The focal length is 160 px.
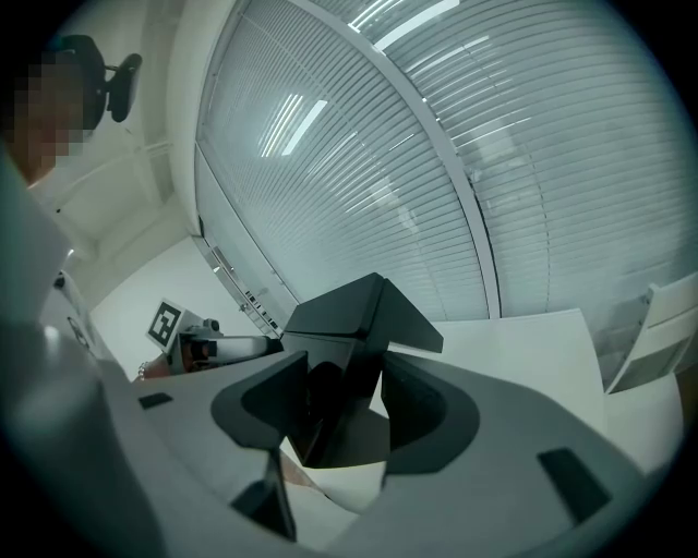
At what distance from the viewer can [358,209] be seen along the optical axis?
19.73 inches

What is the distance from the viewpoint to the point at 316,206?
57.9 cm

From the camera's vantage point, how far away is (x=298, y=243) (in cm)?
76.7

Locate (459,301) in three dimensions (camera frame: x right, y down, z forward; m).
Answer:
(0.363, 0.085, 0.483)

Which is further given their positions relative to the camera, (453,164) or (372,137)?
(372,137)

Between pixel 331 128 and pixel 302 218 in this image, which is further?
pixel 302 218

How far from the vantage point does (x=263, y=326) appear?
266.3 centimetres

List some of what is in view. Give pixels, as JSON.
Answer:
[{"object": "telephone", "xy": [349, 326]}]

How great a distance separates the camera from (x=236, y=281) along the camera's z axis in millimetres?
2481

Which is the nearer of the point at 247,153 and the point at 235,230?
the point at 247,153

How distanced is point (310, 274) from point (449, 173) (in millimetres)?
742

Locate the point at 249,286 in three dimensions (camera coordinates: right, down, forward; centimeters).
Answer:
(-114.4, 11.9, 170.2)

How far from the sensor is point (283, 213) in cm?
69.8

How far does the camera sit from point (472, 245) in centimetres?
37.3

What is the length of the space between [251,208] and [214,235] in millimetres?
1216

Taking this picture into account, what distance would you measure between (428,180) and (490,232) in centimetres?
20.1

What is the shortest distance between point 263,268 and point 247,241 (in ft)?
0.760

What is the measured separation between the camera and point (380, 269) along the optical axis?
0.597m
